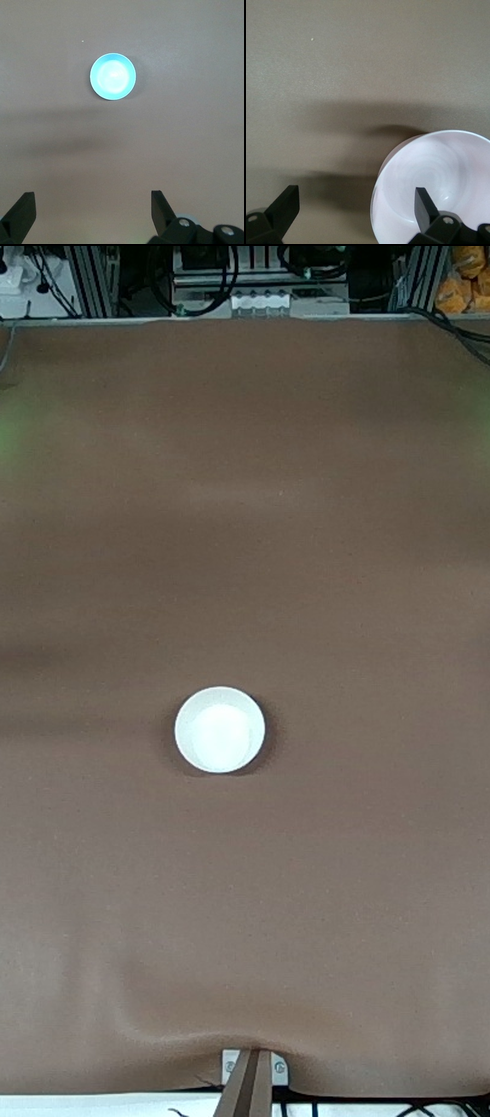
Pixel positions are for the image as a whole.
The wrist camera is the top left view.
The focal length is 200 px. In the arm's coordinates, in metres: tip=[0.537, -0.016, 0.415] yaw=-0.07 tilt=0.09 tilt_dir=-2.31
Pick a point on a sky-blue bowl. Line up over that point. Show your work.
Sky-blue bowl: pixel (113, 76)
Where the gripper would land: (109, 116)
Gap right in the image ~ 0.010 m
Gap up in the image ~ 0.113 m
Image right, in the arm's axes = (cos(yaw), sin(yaw)) = (cos(-0.07), sin(-0.07)) = (0.998, -0.070)
Image up, in the arm's axes = (-sin(yaw), cos(yaw)) = (0.070, 0.998)
Move = gap right * image right + gap up * image up = 0.010 * (0.998, -0.070) + 0.113 * (0.070, 0.998) = (0.018, 0.112) m
New position = tip + move = (0.537, -0.016) + (0.018, 0.112) = (0.555, 0.096) m
Length of the move = sqrt(0.018**2 + 0.112**2) = 0.113 m
Lined up before the move (within 0.02 m)? 0.113 >= 0.02, so no
